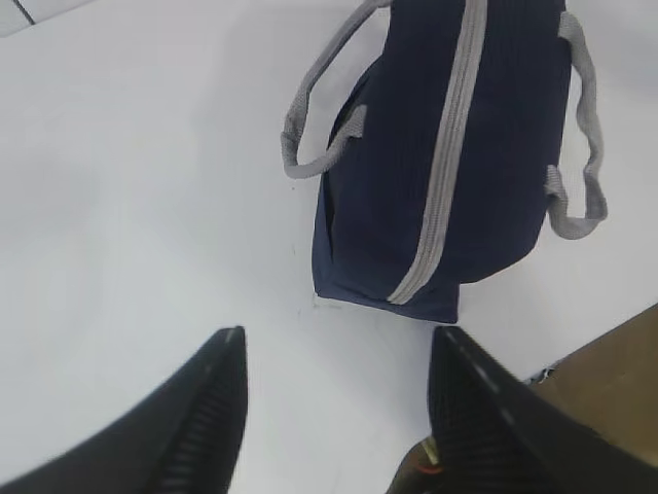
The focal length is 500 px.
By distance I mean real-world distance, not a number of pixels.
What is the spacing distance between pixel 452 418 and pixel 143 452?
60mm

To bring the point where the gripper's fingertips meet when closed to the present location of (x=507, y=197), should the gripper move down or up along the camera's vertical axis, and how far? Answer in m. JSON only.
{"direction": "up", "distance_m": 0.051}

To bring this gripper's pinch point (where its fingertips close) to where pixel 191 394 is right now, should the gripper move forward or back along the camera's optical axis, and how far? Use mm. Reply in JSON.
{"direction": "back", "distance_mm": 35}

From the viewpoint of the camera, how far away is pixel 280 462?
43.5 cm

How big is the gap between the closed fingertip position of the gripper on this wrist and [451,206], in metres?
0.186

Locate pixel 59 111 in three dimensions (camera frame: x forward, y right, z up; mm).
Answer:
(537, -284, 125)

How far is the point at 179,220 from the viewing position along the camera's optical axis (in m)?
0.500

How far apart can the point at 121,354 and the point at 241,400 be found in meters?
0.393

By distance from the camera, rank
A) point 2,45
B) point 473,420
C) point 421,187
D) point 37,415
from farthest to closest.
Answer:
point 2,45, point 37,415, point 421,187, point 473,420

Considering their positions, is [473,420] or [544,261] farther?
[544,261]

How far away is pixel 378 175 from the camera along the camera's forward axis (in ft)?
0.952

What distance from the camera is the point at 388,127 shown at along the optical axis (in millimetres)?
290

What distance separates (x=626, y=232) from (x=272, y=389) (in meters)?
0.369

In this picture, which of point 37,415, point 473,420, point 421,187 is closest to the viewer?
point 473,420

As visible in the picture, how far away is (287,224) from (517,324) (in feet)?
0.772

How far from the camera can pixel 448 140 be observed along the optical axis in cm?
28.9

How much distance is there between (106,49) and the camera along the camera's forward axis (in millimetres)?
560

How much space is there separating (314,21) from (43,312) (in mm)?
409

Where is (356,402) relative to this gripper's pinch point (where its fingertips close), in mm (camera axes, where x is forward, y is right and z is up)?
(328, 22, -120)

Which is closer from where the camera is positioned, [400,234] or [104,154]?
[400,234]

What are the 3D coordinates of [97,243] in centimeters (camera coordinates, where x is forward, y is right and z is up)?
(49.3, -22.5, -1.2)

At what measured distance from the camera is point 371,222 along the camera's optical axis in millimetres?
299

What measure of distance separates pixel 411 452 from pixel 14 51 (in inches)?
22.88

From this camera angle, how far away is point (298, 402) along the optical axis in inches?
17.67

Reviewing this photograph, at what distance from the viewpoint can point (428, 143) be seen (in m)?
0.288

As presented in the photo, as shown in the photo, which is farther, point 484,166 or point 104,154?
point 104,154

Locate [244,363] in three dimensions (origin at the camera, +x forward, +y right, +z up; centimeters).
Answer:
(12.1, -2.0, -3.2)
